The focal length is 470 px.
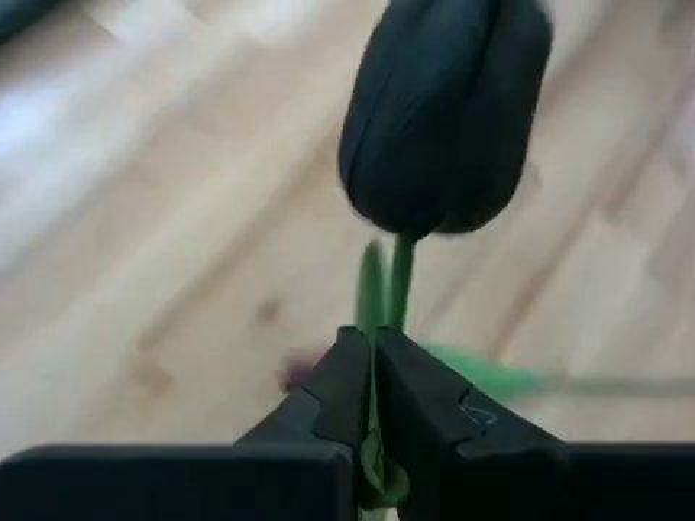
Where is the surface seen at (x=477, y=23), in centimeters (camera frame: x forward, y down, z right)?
(9.7, -4.8, 2.6)

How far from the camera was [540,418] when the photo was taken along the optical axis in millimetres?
280

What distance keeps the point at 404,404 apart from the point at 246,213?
249 millimetres

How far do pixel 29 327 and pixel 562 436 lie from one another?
0.321m

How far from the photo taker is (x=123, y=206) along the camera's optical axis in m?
0.301

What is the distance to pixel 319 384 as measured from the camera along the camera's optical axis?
0.075 m

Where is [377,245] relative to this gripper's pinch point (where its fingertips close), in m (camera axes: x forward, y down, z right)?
(0.199, -0.030, 0.013)

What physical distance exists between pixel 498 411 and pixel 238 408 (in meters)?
0.224

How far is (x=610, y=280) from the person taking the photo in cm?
31.6

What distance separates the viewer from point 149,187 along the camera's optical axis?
307 millimetres

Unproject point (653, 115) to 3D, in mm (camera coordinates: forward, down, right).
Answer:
(368, -112, 235)

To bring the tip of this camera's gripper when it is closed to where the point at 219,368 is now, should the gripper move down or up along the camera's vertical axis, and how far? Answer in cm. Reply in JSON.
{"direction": "down", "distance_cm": 4.3}

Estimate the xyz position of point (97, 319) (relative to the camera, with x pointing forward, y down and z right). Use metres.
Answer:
(0.274, 0.035, -0.150)

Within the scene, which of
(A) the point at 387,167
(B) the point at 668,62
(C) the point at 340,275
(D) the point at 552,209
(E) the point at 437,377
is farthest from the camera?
(B) the point at 668,62

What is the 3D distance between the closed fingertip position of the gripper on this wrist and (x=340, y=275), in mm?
190

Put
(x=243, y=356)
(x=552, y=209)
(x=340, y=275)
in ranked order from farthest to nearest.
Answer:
(x=552, y=209) → (x=340, y=275) → (x=243, y=356)

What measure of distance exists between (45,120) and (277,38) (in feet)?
0.585

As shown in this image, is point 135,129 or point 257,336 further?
point 135,129

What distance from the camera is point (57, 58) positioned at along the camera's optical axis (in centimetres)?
33.5

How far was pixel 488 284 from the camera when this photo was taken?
12.06 inches

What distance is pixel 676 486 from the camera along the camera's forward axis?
36mm

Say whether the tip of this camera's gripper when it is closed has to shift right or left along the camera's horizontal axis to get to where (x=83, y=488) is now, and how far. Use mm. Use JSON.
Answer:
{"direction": "left", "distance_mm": 26}

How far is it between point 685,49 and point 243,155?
370 millimetres

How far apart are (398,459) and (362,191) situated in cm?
5.7

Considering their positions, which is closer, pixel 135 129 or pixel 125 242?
pixel 125 242

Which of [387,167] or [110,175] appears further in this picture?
[110,175]

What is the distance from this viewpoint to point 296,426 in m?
0.061
